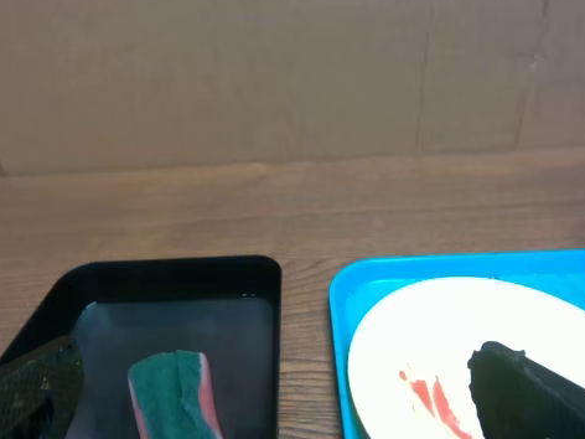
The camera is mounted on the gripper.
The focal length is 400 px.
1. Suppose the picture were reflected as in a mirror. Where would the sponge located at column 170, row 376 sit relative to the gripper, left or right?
right
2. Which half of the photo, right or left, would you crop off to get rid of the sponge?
left
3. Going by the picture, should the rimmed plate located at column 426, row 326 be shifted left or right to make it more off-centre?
right
